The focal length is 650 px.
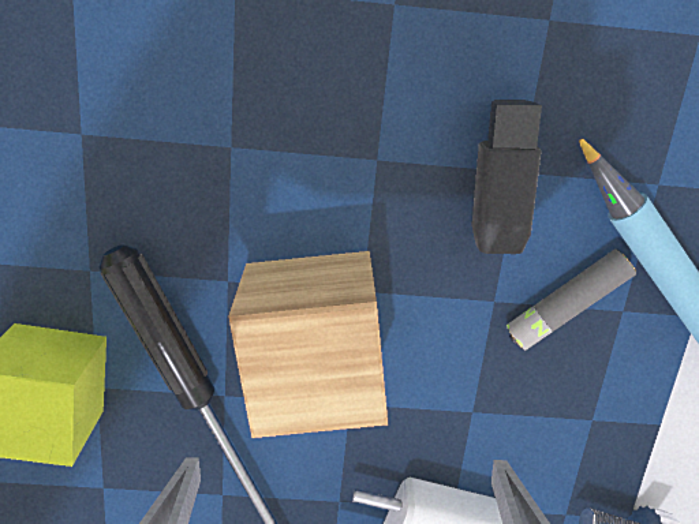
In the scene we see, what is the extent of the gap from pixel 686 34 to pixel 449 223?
88 mm

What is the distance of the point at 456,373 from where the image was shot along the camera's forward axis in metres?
0.231

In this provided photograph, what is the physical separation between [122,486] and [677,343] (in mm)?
212

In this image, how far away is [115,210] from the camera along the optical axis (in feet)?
0.676

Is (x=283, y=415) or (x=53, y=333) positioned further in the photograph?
(x=53, y=333)

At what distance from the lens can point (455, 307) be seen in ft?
0.727

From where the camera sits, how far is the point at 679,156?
0.203 m

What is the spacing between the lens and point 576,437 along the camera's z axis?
243 mm

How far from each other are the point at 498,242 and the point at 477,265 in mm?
20

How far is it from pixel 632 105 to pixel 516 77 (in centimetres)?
3.7

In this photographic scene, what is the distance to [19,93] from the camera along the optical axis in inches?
7.55

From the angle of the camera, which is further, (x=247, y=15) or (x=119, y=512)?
(x=119, y=512)

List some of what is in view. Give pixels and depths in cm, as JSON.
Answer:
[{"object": "battery", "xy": [571, 299], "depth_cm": 21.0}, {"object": "cube", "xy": [49, 392], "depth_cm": 19.5}, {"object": "screwdriver", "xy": [171, 350], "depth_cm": 21.1}, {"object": "marker", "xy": [649, 239], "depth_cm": 20.0}, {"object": "plug", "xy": [507, 178], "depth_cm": 19.0}, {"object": "block", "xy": [309, 344], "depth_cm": 17.9}]

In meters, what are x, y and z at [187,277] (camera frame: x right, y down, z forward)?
(-0.054, 0.005, 0.215)

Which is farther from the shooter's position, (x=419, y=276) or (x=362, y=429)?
(x=362, y=429)

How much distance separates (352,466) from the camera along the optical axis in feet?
0.807

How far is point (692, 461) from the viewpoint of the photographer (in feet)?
0.819

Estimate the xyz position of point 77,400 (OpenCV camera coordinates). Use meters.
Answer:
(-0.084, 0.043, 0.200)
